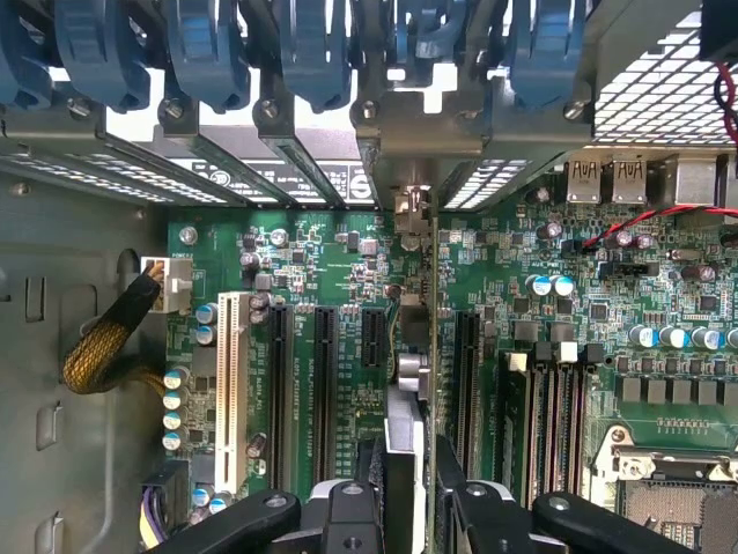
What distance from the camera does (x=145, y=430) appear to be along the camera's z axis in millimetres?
203

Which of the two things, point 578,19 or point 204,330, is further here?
point 204,330

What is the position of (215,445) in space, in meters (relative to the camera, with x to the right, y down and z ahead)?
(-0.066, 0.073, 0.195)

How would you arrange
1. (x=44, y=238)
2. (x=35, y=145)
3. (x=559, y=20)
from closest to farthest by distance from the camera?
(x=559, y=20)
(x=35, y=145)
(x=44, y=238)

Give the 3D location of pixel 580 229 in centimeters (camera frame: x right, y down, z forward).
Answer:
(9.2, -2.1, 19.8)

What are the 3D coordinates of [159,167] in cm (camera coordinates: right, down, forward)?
(-5.9, -3.1, 12.8)

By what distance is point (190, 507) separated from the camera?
0.202 metres

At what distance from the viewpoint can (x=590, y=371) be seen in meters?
0.186

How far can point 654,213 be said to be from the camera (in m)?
0.155

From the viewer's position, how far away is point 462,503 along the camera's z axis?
9.3 centimetres

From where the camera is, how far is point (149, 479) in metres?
0.191

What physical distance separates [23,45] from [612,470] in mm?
241

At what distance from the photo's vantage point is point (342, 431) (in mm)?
205

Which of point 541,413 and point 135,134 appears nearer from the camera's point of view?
point 135,134

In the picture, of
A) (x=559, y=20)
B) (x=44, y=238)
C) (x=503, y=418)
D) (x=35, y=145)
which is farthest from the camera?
(x=503, y=418)

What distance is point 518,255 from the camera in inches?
7.88

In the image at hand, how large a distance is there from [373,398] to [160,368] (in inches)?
3.86

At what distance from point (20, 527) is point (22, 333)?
60 mm

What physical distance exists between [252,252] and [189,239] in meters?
0.030

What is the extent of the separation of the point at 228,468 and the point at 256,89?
6.38 inches

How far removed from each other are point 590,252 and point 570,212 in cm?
2.5

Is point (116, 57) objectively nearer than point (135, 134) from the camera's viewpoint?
Yes

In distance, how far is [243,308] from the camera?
0.642 feet
